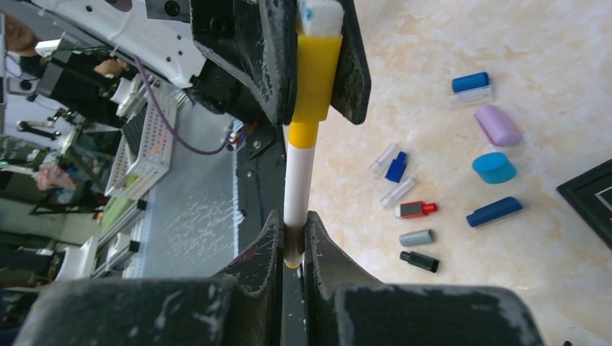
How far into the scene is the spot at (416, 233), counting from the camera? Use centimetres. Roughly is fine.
29 cm
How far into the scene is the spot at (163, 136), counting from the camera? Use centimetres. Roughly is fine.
84 cm
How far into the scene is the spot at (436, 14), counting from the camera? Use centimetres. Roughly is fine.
38 cm
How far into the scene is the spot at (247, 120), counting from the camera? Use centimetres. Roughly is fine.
57 cm
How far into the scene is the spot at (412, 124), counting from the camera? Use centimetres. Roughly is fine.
35 cm
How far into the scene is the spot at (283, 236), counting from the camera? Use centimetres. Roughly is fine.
11 cm
